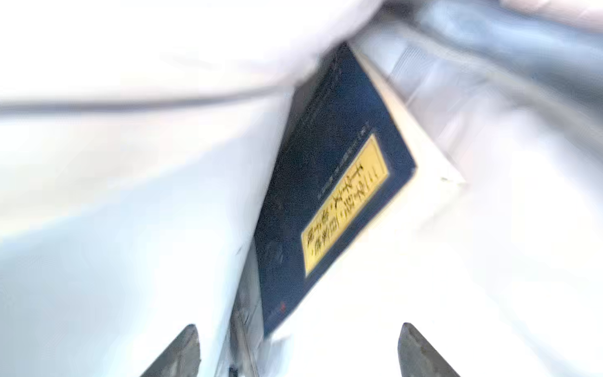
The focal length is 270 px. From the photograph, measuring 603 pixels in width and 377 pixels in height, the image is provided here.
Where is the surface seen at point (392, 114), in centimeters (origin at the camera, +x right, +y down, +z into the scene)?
(4.1, -3.1, 12.4)

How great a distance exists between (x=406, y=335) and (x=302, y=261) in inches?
3.72

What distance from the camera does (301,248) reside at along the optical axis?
17.9 cm

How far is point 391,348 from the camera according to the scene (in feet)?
0.543

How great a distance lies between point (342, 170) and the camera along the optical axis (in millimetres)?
155

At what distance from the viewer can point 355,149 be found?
0.148 meters

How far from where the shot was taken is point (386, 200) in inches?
4.88

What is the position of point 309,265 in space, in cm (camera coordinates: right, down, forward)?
(0.4, 4.4, 16.9)

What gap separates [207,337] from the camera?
0.695 feet

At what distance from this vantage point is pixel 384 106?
5.10 inches

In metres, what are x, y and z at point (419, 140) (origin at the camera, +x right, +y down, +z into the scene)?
(0.050, -0.019, 0.116)

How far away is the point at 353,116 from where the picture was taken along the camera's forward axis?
154 millimetres

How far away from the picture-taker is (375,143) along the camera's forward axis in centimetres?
13.3
